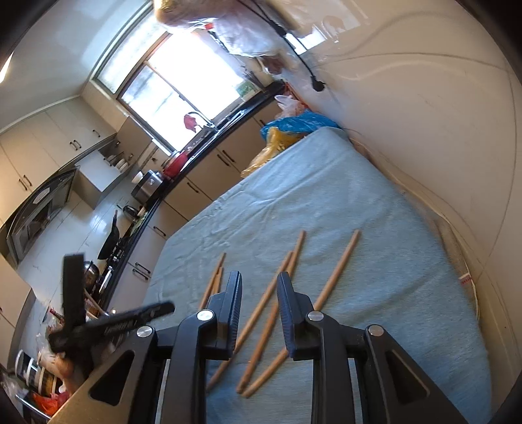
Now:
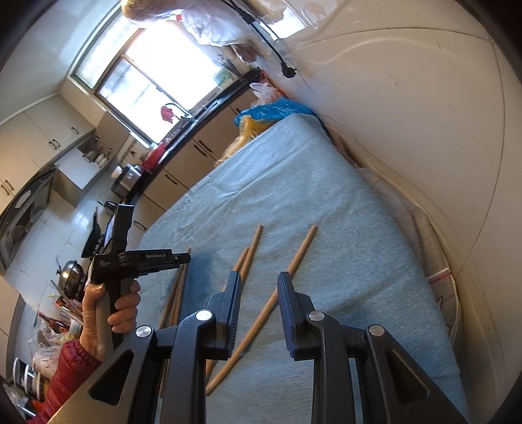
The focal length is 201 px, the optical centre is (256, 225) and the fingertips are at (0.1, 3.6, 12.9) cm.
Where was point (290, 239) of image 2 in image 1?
[334, 243]
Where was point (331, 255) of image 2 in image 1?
[375, 256]
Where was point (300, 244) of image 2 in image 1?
[345, 247]
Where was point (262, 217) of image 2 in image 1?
[303, 223]
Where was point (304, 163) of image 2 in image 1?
[341, 174]
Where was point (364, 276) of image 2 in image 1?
[406, 273]
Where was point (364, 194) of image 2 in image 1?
[401, 202]
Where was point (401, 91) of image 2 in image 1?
[428, 109]
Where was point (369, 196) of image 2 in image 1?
[405, 204]
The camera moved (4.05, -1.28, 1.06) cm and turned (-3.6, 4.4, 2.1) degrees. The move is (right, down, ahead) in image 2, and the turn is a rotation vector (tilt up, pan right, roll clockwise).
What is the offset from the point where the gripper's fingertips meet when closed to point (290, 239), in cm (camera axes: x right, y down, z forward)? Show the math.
Same point in image 1: (334, 243)
Lens distortion: too large to triangulate
Depth by eye ≈ 23.7 cm
Right of the camera = (x - centre x) × depth / focal length = (290 - 256) × 23.7 / 201 = 4.0 cm
Down from the camera = (y - centre y) × depth / focal length = (239 - 225) × 23.7 / 201 = 1.7 cm
From the fingertips = (right, down, depth) - fingertips = (4.0, 1.7, 23.7) - (0.1, 3.6, 12.9) = (3.9, -1.9, 10.8) cm
If I closed now, would that point be between the fingertips? no
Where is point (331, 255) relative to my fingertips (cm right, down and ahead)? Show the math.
Same point in image 1: (375, 256)
Lens distortion: too large to triangulate
Depth by eye ≈ 18.9 cm
Right of the camera ≈ 7.4 cm
Down from the camera ≈ 2.9 cm
From the fingertips = (right, down, depth) - fingertips = (7.4, 2.9, 18.9) - (0.1, 3.6, 12.9) = (7.3, -0.7, 6.0) cm
If I closed now, would that point be between the fingertips? no
